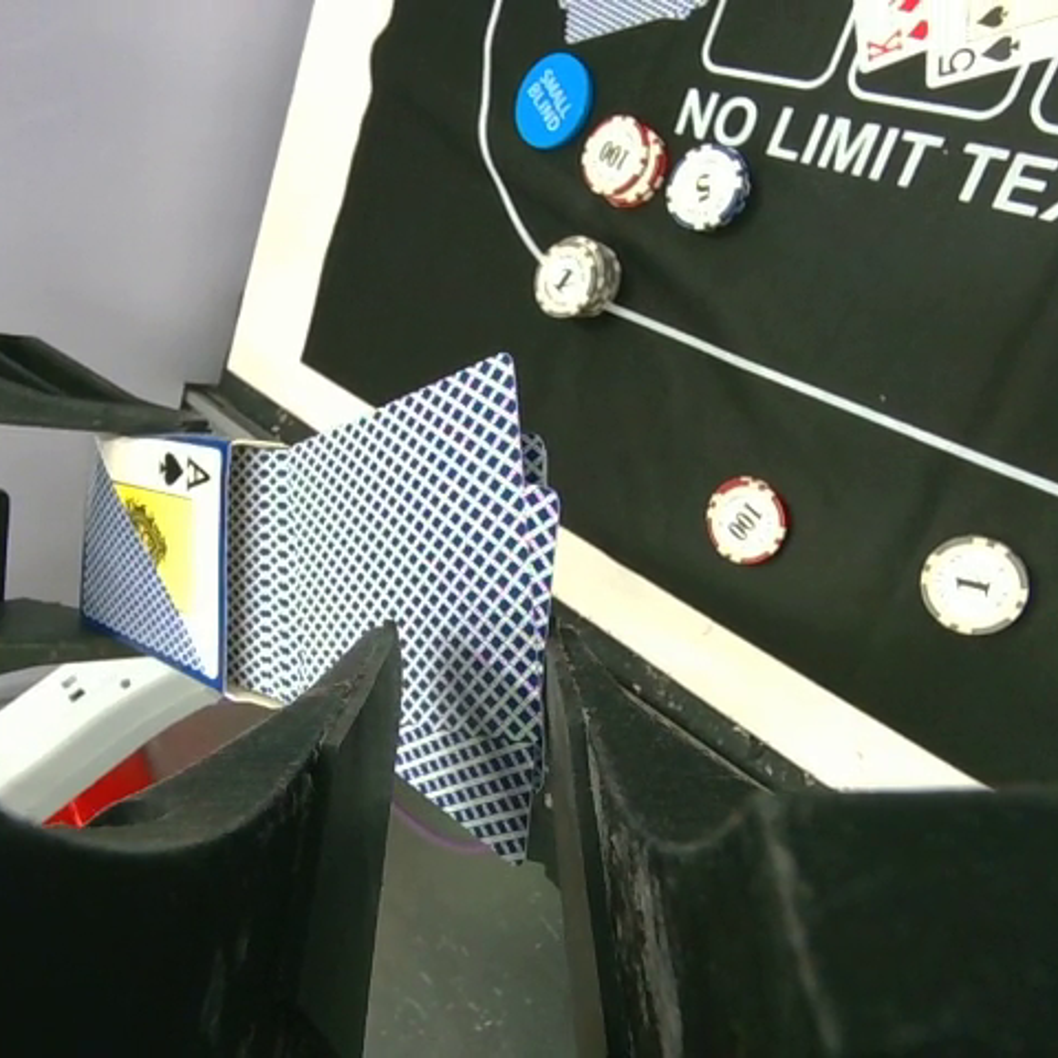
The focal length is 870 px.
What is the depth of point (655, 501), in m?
0.456
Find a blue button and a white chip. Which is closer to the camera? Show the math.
Blue button: pixel (556, 89), depth ≈ 47.8 cm
White chip: pixel (973, 574), depth ≈ 35.2 cm
Comparison: 35.2 < 47.8
Closer: white chip
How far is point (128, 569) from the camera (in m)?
0.252
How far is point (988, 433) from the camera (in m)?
0.353
